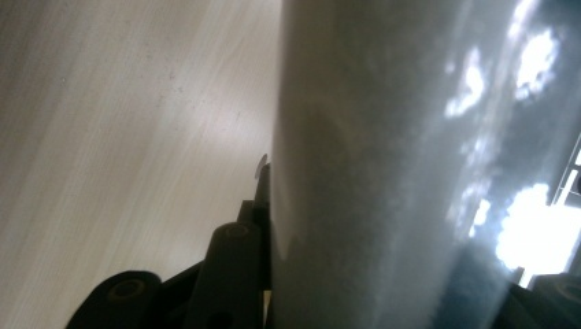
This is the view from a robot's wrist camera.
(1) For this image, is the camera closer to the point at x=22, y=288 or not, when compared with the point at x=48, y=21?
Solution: no
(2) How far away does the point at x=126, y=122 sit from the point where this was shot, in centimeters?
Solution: 17.4 cm
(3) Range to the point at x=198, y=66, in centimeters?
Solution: 22.3 cm
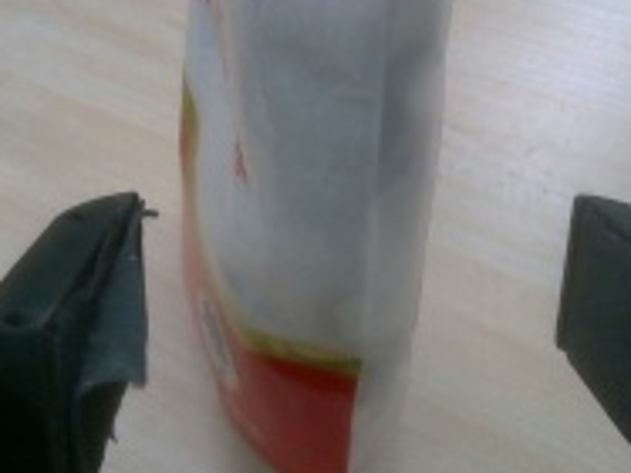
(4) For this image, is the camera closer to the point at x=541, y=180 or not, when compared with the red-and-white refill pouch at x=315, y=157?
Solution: no
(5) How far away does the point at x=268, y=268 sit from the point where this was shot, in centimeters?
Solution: 11.0 cm
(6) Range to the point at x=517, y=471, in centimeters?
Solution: 17.6 cm
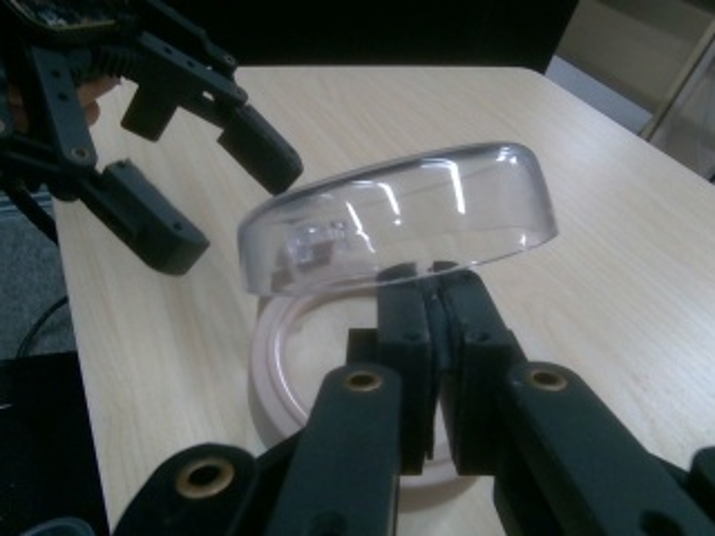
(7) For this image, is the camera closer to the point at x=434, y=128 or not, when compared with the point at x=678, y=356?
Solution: no
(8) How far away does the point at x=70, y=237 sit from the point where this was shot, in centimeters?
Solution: 28.2 cm
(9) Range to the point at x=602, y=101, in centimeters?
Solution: 145.9 cm
